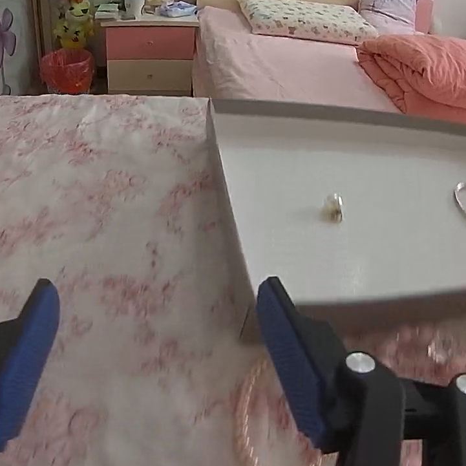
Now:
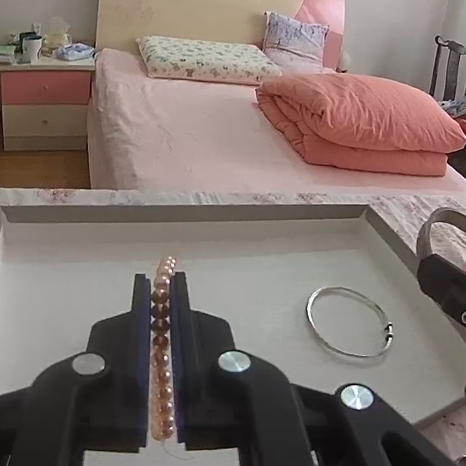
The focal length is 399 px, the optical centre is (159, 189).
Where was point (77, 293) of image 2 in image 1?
[282, 170]
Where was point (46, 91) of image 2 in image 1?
[151, 46]
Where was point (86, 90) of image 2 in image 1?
[190, 45]
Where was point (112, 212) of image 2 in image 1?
[301, 109]
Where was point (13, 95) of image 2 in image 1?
[119, 50]
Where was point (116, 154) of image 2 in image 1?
hidden
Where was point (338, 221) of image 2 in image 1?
[465, 138]
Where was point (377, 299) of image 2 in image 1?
out of view
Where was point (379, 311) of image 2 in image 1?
out of view
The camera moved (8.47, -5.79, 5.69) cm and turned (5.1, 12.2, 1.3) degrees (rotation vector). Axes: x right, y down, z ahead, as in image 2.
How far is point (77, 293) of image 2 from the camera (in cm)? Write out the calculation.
Same point in image 1: (282, 170)
Lens distortion: too large to triangulate
Depth ≈ 25.4 cm
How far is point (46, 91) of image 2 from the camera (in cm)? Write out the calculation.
Same point in image 1: (151, 46)
Lens distortion: too large to triangulate
Depth ≈ 176.4 cm
